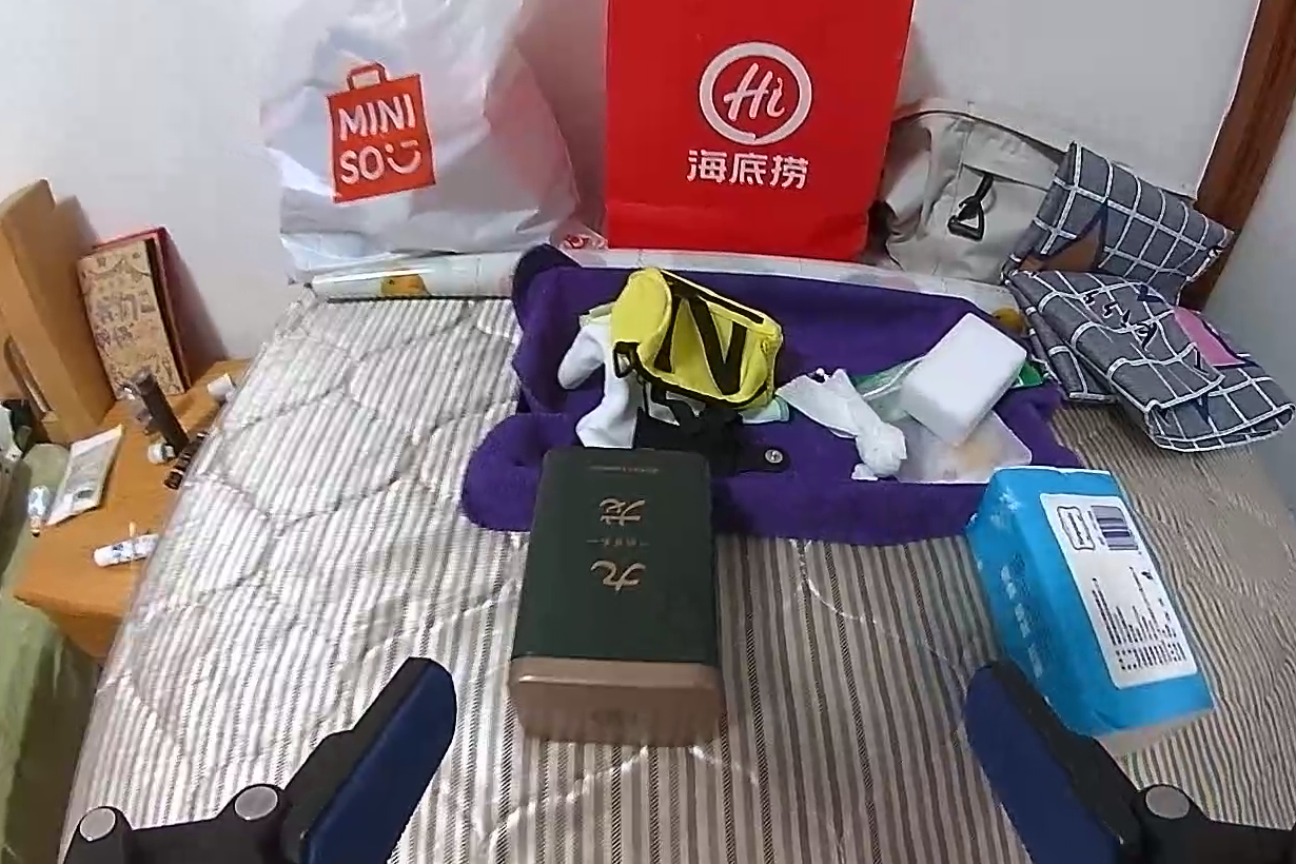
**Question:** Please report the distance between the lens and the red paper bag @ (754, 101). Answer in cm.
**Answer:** Around 42.9 centimeters

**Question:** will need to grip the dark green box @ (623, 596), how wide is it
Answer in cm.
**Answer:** Around 7.7 centimeters

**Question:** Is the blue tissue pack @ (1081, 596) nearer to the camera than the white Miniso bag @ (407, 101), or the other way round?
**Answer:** The blue tissue pack

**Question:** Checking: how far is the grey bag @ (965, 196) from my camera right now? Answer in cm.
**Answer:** Around 50.1 centimeters

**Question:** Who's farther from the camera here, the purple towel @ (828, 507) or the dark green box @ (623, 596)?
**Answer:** The purple towel

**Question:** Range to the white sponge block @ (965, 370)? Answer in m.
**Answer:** Around 0.377 meters

